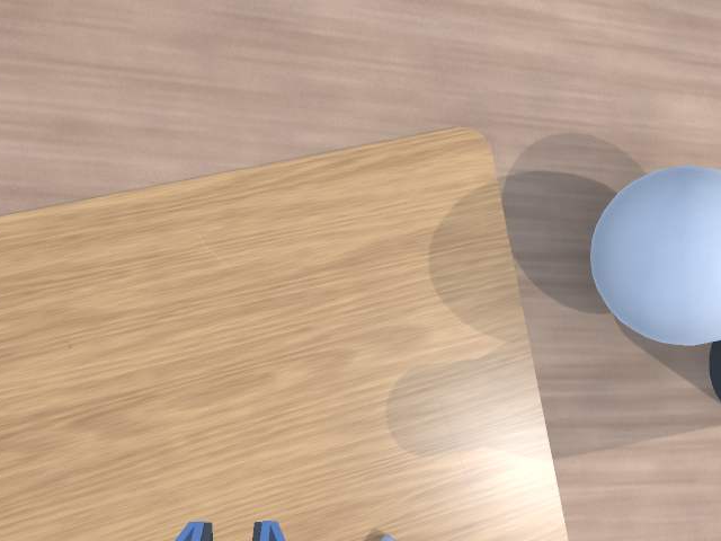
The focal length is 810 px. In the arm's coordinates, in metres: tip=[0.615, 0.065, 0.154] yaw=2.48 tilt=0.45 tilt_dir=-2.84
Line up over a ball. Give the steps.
Ball: pixel (687, 255)
Spot straight below the gripper: (175, 416)
Error right in the picture ≈ 0.162 m
Error up in the picture ≈ 0.057 m
Picture right, in the arm's axes = (cos(yaw), sin(yaw)) = (cos(2.48), sin(2.48)) = (-0.789, 0.614)
Picture up, in the arm's axes = (-sin(yaw), cos(yaw)) = (-0.614, -0.789)
Move = error right × picture right + error up × picture up = 0.162 × (-0.789, 0.614) + 0.057 × (-0.614, -0.789) = (-0.163, 0.054) m
Target = tip + move = (0.615, 0.065) + (-0.163, 0.054) = (0.452, 0.119) m
Length of the move = √((-0.163)² + 0.054²) = 0.172 m
Lined up already (within 0.02 m)? 0.172 ≥ 0.02, so no
